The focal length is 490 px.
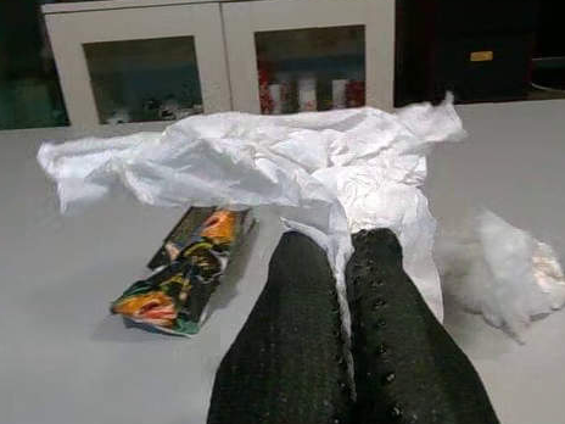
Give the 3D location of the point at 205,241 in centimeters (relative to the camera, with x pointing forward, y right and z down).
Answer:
(26.4, -4.2, 1.6)

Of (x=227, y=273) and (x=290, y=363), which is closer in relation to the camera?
(x=290, y=363)

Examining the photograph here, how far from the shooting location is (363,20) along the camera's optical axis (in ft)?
3.32

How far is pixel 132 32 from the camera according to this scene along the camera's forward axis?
1.02 m

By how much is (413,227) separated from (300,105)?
1034mm

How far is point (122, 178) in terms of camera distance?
0.372 ft

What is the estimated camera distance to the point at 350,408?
0.06 meters

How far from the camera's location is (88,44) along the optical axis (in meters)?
1.05

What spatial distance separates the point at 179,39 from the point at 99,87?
0.21 metres

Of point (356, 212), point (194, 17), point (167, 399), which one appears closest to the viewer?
point (356, 212)

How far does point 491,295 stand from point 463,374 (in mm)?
176

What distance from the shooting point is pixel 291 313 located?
67 mm

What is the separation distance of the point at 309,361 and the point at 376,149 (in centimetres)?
8.0

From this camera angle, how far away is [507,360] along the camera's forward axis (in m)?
0.20

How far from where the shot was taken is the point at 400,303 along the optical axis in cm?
6.9

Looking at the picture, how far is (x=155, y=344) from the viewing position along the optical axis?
228 mm

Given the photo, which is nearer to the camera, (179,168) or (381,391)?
(381,391)

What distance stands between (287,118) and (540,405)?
0.14m

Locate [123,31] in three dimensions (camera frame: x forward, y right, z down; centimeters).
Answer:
(102.2, -33.2, -37.7)

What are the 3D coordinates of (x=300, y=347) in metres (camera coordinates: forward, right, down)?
(0.062, 0.002, 0.017)

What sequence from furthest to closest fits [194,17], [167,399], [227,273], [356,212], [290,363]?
[194,17], [227,273], [167,399], [356,212], [290,363]

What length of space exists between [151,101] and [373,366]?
1.12 m
